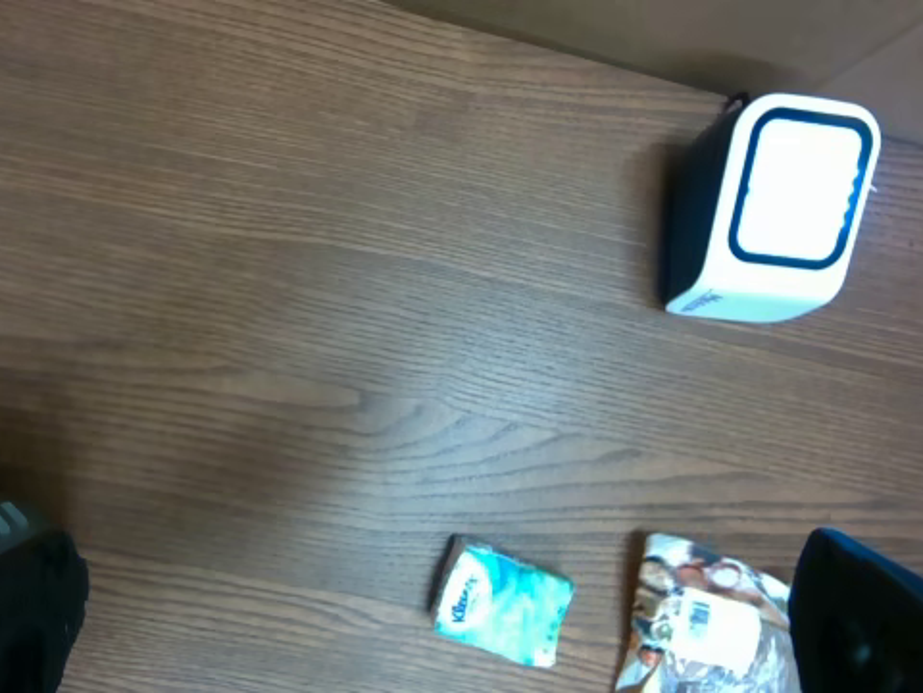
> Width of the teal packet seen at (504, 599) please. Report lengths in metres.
About 0.075 m across.
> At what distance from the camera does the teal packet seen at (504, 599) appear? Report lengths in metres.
0.365 m, roughly.
